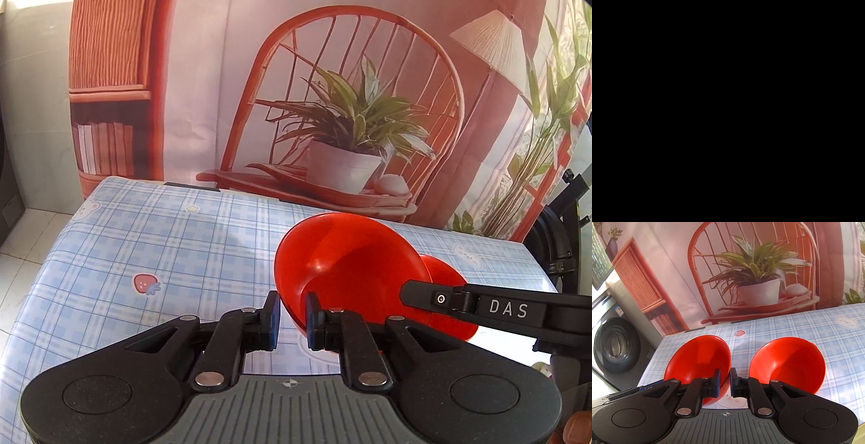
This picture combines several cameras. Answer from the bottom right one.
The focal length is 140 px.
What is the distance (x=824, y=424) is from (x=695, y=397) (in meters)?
0.07

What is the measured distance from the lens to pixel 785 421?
0.05 metres

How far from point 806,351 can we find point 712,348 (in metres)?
0.15

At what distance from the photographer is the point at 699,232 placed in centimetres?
30.9

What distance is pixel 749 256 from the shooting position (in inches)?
13.86

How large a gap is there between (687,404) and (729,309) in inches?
17.96

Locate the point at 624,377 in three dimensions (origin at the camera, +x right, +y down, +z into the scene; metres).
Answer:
(-0.919, 0.376, 0.896)

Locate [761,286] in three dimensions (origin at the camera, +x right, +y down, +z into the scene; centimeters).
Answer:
(10.6, -14.8, 41.0)

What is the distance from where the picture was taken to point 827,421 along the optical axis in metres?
0.04

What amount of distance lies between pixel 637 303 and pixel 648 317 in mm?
87

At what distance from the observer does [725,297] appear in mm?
465

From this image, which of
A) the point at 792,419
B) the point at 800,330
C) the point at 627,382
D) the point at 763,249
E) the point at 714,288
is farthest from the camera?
the point at 627,382

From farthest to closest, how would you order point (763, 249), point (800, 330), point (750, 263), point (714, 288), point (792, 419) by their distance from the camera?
point (714, 288) → point (750, 263) → point (763, 249) → point (800, 330) → point (792, 419)

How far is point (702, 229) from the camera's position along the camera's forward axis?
11.93 inches

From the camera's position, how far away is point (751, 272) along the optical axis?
1.258 feet

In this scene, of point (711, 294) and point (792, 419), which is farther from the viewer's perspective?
point (711, 294)

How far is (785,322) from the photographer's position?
334 mm

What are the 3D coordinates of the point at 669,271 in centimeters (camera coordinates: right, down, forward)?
(-20.1, -21.4, 40.6)

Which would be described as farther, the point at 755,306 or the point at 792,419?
the point at 755,306

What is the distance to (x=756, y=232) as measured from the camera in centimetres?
29.7

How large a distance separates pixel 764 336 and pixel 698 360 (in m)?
0.18

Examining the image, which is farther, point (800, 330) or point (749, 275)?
point (749, 275)

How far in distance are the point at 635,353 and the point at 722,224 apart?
1.24m
